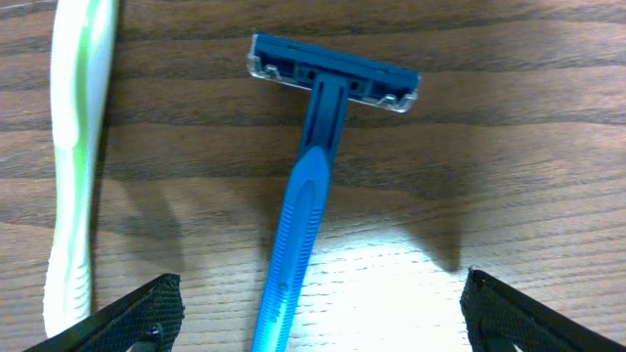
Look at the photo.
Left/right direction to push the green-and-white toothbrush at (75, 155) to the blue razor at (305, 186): right.
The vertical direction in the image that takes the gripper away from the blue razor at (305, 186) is down.
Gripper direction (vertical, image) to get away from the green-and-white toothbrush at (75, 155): down.
